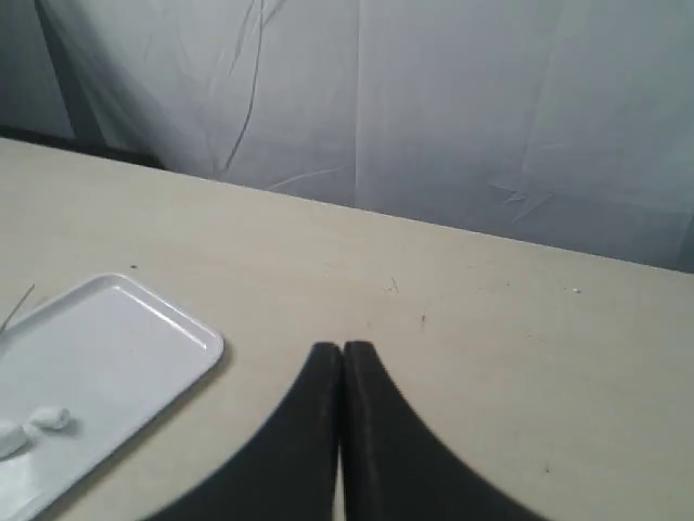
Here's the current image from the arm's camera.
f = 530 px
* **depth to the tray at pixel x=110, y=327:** 54.9 cm
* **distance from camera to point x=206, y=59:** 87.2 cm
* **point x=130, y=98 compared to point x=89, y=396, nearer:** point x=89, y=396
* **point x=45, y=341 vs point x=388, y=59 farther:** point x=388, y=59
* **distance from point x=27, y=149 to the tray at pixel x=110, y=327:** 44.7 cm
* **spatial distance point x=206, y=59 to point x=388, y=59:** 31.1 cm
